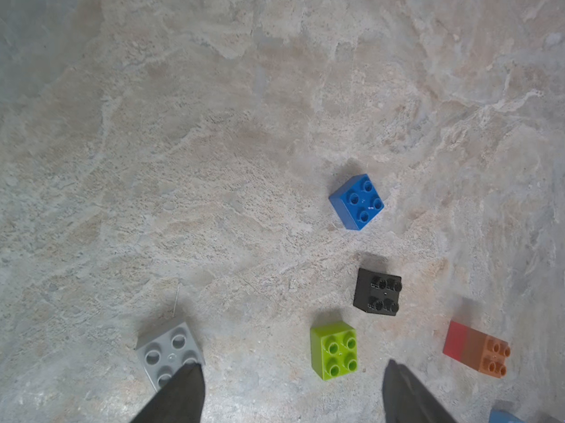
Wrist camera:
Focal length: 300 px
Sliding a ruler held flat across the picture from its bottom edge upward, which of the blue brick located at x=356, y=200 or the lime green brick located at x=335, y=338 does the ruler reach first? the lime green brick
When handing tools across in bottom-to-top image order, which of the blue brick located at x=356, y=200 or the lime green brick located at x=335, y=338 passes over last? the blue brick
